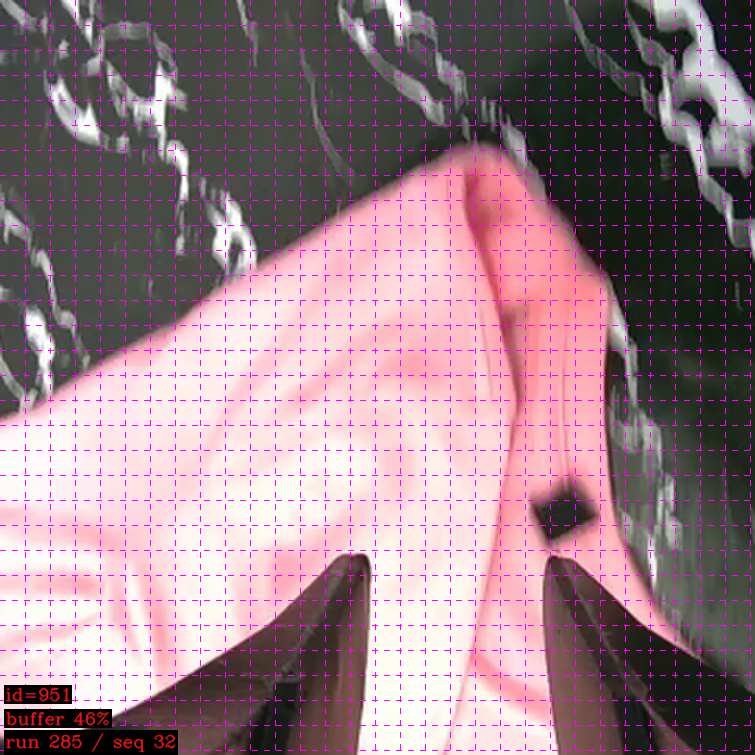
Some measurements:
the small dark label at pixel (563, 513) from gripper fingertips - 11.8cm
